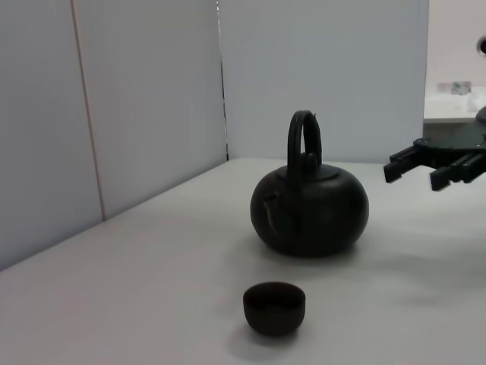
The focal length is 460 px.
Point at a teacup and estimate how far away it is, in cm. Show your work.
Location: (273, 306)
Edge pixels: (244, 309), (304, 309)
Span in pixels = 304 - 244 = 60 px
Real span ≈ 4.8 cm
Distance = focal length * real span / span in pixels = 460 * 4.8 / 60 = 36.8 cm
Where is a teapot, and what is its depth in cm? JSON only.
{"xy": [310, 209], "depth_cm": 47.1}
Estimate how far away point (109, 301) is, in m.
0.450
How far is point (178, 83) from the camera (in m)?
0.846
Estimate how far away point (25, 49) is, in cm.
54.5
